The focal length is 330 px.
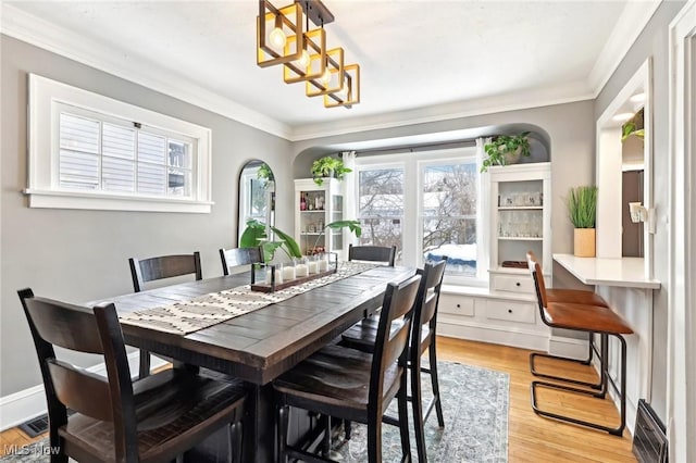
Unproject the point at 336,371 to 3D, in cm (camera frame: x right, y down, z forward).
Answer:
(-5, 60, 142)

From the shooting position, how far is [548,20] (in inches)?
81.7

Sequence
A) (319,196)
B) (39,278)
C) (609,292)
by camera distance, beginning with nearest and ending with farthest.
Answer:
(39,278) → (609,292) → (319,196)

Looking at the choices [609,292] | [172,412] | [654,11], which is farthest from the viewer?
[609,292]

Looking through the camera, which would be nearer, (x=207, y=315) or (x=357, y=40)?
(x=207, y=315)

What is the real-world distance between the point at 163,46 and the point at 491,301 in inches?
143

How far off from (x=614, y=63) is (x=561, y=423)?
8.21 feet

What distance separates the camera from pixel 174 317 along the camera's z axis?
49.8 inches

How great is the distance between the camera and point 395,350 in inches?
50.1

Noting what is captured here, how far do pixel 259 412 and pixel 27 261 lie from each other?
194cm

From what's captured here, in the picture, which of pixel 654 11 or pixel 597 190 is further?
pixel 597 190

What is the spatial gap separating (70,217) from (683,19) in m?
3.57

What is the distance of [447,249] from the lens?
13.5 feet

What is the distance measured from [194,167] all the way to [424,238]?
2.78 m

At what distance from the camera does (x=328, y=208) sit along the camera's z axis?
4398 mm

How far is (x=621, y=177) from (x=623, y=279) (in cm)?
152

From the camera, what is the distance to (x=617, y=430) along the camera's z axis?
1938mm

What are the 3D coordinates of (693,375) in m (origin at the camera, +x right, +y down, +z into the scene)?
(1.44, 0.60, 1.38)

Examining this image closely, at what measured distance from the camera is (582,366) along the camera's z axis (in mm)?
2863

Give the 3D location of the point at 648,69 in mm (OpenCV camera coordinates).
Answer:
(1644, -889, 1812)

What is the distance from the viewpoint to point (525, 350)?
3219 millimetres

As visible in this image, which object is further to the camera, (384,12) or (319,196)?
(319,196)

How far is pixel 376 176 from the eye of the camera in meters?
4.55
